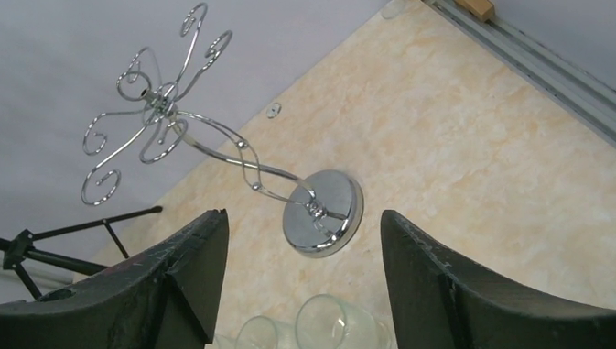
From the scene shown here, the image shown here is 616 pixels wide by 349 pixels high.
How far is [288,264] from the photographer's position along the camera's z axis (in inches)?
25.42

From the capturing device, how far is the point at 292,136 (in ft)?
2.60

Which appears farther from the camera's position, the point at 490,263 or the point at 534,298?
the point at 490,263

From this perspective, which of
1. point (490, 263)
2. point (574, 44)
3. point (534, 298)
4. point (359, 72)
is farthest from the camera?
point (359, 72)

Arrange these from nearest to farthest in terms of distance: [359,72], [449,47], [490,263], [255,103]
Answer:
[490,263], [449,47], [359,72], [255,103]

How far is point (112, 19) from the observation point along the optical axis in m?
0.69

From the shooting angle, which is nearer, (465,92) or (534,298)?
(534,298)

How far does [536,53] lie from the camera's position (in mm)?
578

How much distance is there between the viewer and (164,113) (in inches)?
17.13

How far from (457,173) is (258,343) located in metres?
0.34

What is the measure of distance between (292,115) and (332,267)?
35.4 cm

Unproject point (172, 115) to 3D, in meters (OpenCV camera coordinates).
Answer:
(-0.152, -0.066, 0.445)

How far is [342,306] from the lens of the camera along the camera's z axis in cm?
42.4

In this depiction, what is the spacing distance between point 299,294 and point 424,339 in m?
0.53

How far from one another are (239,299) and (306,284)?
139 mm

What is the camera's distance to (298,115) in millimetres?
812

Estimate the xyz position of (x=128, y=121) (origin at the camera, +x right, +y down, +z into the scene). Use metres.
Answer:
(-0.380, -0.113, 0.835)

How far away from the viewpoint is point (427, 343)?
92 mm

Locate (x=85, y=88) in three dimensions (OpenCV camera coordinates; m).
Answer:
(-0.433, -0.167, 0.763)

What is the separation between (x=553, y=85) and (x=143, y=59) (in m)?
0.69

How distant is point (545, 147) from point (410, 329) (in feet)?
1.53

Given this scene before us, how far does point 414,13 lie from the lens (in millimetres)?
746

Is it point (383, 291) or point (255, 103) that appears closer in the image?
point (383, 291)
